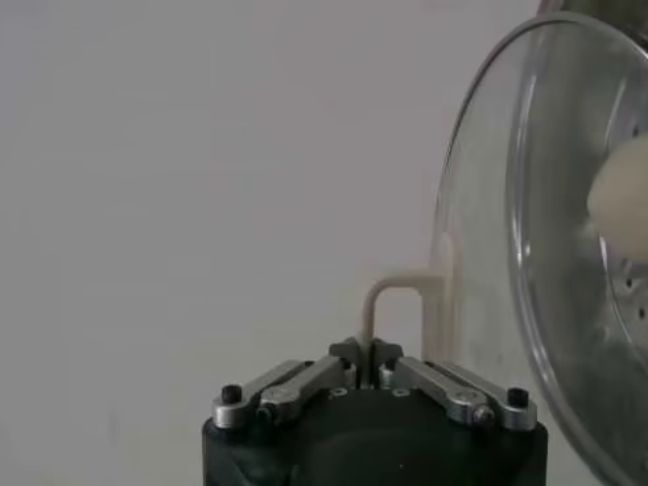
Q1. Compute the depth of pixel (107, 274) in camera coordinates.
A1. 511mm

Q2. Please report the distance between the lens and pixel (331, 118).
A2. 492mm

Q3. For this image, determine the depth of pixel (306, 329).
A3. 495mm

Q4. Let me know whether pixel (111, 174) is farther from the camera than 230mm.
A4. yes

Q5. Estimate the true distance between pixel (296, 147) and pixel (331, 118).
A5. 52mm

